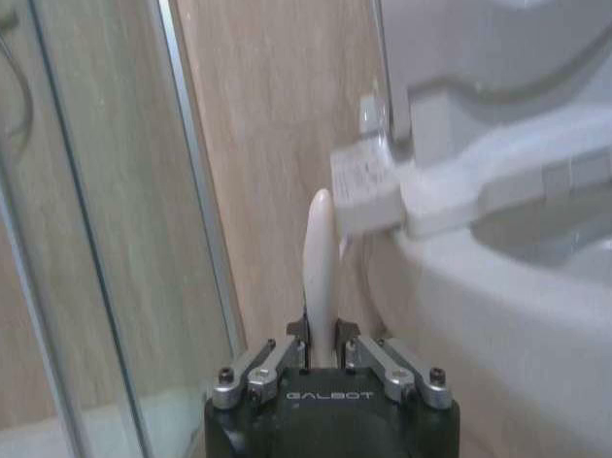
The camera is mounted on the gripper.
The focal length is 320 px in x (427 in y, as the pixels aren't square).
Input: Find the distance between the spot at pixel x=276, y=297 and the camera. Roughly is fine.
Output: About 77 centimetres
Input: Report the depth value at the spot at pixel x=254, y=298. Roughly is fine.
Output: About 77 centimetres
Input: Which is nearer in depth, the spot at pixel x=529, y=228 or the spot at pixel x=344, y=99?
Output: The spot at pixel x=529, y=228
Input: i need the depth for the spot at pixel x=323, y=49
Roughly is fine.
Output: About 76 centimetres
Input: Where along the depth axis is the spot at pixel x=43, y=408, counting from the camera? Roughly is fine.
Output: About 83 centimetres
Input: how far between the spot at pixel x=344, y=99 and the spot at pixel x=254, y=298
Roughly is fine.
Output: About 42 centimetres
